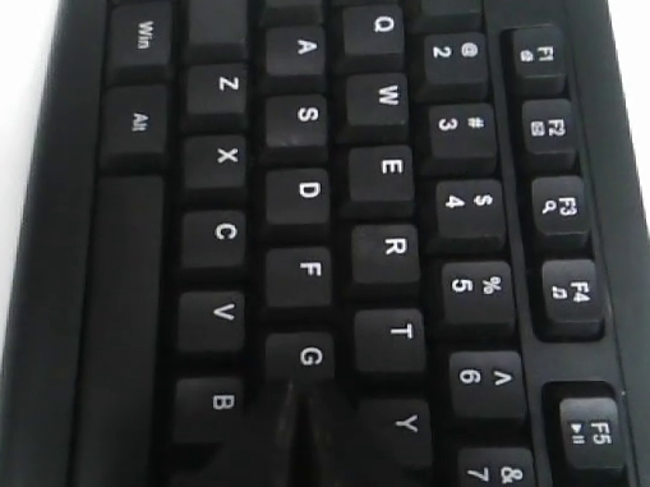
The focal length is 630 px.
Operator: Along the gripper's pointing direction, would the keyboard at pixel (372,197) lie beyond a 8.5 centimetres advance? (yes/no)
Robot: No
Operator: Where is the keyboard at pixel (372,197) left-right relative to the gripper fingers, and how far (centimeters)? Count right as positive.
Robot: +1.7
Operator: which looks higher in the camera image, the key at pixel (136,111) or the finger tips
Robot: The key at pixel (136,111)
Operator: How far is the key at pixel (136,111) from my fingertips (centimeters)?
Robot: 8.9
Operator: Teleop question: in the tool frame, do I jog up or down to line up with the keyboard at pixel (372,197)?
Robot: up
